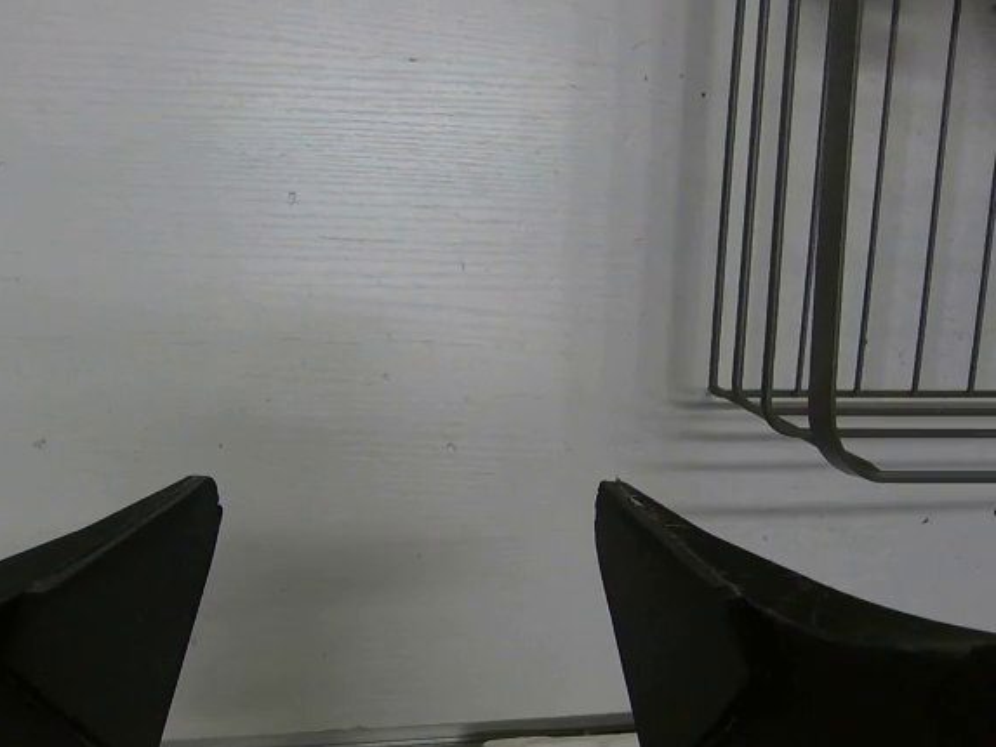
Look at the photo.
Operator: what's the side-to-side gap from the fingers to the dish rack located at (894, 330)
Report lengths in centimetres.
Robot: right 23 centimetres
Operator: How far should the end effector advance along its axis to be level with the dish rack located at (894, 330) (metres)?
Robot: 0.16 metres
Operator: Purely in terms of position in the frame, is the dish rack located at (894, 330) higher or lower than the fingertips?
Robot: higher
